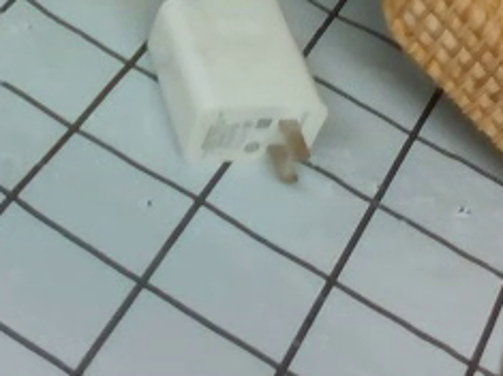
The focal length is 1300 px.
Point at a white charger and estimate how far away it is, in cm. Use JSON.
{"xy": [236, 77], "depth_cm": 42.5}
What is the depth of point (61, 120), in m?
0.433
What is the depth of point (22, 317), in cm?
37.7
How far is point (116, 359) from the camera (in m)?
0.374
